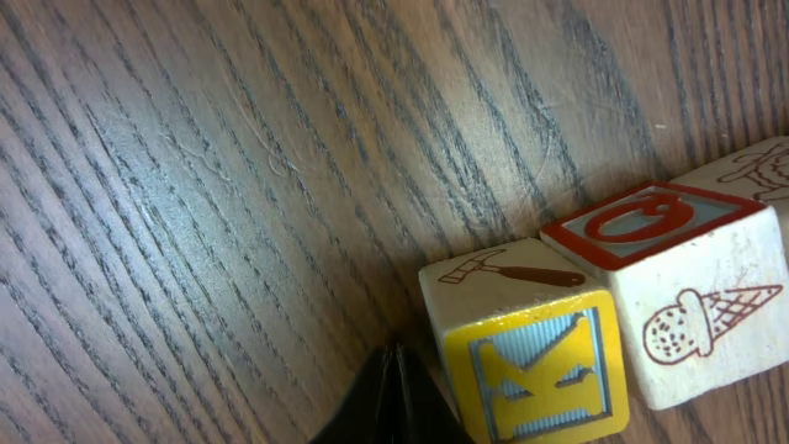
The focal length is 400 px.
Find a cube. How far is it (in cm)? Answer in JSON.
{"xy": [522, 312], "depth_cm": 6.7}
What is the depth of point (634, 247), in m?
0.070
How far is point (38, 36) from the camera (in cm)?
8.0
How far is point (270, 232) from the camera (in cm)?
9.2
